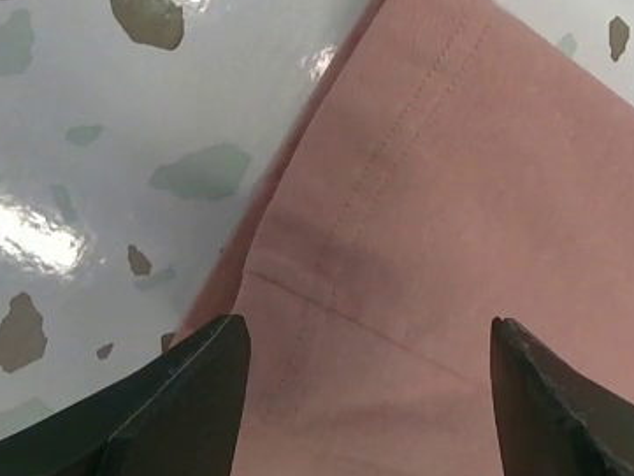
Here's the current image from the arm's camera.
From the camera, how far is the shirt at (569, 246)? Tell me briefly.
Close to 8.0 inches.
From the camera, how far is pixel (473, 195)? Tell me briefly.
Close to 7.6 inches.
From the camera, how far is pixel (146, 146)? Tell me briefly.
Close to 7.0 inches.
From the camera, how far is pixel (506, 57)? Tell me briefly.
Close to 7.1 inches.
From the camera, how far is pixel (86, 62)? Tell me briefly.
Close to 6.8 inches.
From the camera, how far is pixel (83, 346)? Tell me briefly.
Close to 7.4 inches.
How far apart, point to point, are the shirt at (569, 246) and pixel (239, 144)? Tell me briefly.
Roughly 4.1 inches.
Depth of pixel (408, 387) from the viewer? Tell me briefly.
It's roughly 8.1 inches from the lens.
